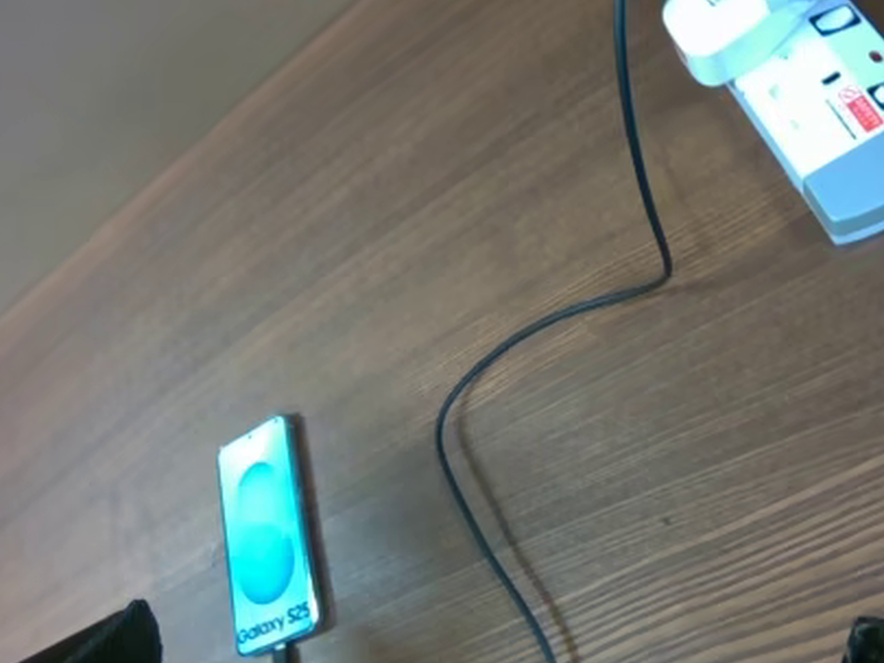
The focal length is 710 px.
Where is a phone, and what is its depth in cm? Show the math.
Pixel: (258, 459)
Edges: (251, 429), (280, 643)
Span in pixels = √((280 - 251)² + (643 - 429)²) = 216 px
Physical span ≈ 14.4 cm
Distance = focal length · physical span / span in pixels = 710 · 14.4 / 216 = 47.3 cm
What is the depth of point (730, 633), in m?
0.312
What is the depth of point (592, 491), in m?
0.363
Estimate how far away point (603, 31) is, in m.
0.446
